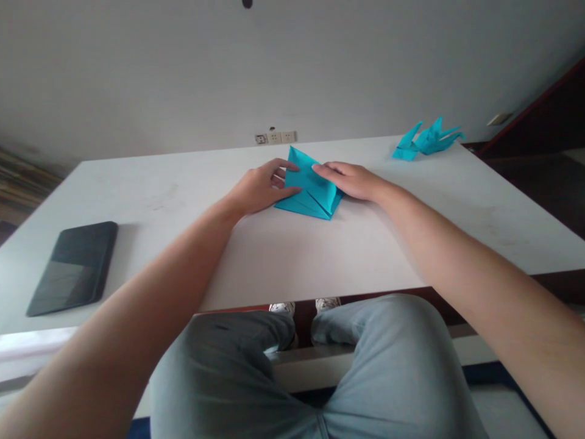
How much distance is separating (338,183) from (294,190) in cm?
8.1

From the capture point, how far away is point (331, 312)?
2.146 feet

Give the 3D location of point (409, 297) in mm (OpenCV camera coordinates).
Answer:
(255, 224, 399)

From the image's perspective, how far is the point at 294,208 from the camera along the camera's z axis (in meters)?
0.329

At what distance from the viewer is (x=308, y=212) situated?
320 millimetres

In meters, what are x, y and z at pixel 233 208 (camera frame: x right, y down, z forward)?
(-0.083, -0.021, 0.270)

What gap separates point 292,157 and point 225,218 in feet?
0.628

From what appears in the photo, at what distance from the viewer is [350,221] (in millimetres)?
306

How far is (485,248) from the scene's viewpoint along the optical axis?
208mm

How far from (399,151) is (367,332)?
528 mm

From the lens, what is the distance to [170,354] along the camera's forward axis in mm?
339

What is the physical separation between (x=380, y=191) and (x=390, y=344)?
1.255 ft

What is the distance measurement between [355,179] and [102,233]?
16.22 inches

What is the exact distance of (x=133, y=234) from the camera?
318mm

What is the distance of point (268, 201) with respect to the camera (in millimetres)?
314

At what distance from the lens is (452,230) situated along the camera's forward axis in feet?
0.743

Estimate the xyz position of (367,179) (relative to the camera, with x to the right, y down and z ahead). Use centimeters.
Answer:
(12.2, -8.6, 30.2)
